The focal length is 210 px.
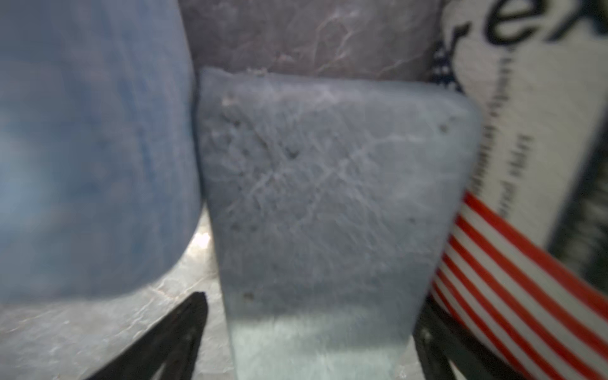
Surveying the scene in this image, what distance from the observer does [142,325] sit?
112 mm

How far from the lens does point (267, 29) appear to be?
6.8cm

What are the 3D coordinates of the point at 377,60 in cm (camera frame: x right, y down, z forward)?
(2.5, -4.0, 7.4)

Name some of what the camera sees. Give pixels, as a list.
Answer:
- red-striped printed pouch (493,296)

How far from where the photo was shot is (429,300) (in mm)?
81

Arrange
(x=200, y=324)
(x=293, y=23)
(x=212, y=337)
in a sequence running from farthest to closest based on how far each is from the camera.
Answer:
(x=212, y=337), (x=200, y=324), (x=293, y=23)

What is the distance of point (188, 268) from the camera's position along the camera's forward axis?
0.100 meters

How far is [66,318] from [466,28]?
19.9cm

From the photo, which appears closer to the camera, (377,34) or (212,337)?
(377,34)

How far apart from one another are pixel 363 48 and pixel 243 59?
0.132 feet

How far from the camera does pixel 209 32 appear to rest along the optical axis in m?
0.067

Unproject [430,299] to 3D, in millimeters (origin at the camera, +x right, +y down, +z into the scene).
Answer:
(47, 40, 80)

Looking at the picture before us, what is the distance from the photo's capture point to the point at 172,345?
3.10 inches

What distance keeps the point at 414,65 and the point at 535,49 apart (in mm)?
34

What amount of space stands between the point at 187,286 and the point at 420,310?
10.2cm

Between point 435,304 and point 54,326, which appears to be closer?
point 435,304

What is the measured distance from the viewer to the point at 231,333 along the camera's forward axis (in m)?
0.071

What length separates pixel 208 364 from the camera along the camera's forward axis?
0.130 meters
